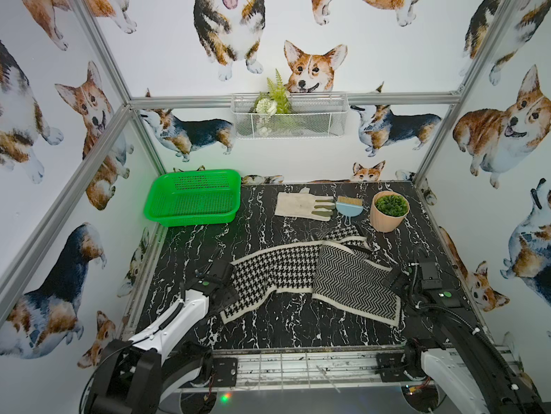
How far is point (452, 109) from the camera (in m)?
0.982
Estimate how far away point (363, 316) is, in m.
0.851
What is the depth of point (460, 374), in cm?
56.2
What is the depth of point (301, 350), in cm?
80.7
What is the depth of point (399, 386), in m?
0.736
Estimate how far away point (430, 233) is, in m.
1.063
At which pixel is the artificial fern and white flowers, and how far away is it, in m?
(274, 103), 0.828 m
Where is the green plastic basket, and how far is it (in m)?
(173, 198), 1.185 m
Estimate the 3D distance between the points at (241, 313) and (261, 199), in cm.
50.8
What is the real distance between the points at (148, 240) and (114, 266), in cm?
29.5
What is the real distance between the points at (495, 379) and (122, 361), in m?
0.630
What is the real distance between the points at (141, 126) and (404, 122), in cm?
103.2
